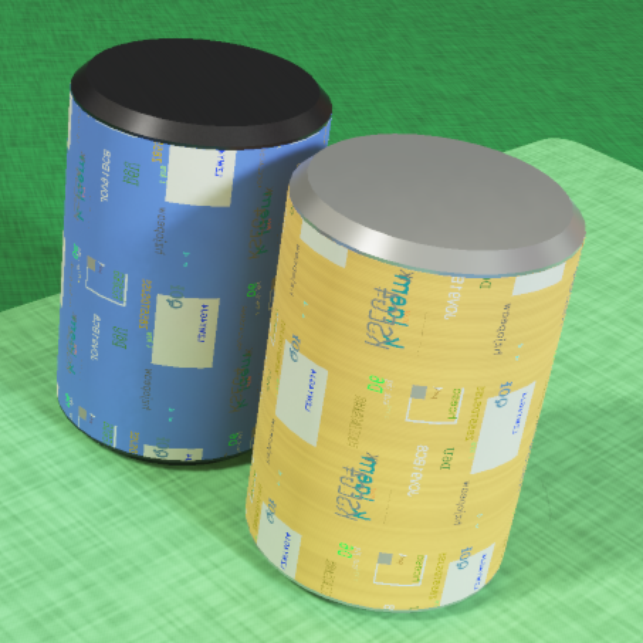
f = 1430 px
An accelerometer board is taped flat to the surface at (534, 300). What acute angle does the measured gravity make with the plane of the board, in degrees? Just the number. 0
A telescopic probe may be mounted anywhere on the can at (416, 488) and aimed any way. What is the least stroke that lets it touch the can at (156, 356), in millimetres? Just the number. 9
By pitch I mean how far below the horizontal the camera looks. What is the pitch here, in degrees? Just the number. 30
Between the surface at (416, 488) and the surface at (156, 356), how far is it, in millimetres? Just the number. 89
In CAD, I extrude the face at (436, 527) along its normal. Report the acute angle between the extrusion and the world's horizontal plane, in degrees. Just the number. 0
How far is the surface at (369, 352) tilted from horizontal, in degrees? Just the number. 90
